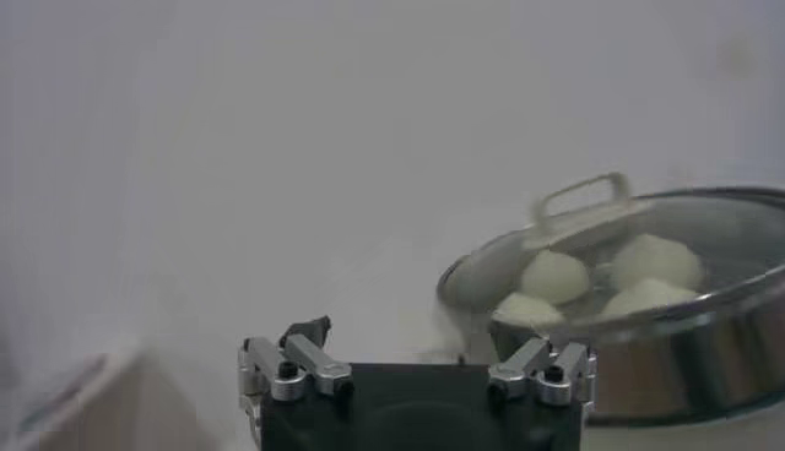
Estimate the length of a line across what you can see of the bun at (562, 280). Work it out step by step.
Actual span ≈ 6.4 cm
Opposite edges: (527, 267), (586, 290)
Span in pixels = sqrt((586 - 527)^2 + (290 - 267)^2) = 63 px
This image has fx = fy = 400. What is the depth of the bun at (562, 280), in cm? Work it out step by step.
Distance from the camera = focal length * actual span / span in pixels = 400 * 6.4 / 63 = 40.6 cm
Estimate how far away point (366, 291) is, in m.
0.69
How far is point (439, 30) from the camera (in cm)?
63.1
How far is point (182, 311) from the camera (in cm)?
68.7
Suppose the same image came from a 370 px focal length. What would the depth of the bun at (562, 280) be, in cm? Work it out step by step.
Distance from the camera = focal length * actual span / span in pixels = 370 * 6.4 / 63 = 37.6 cm
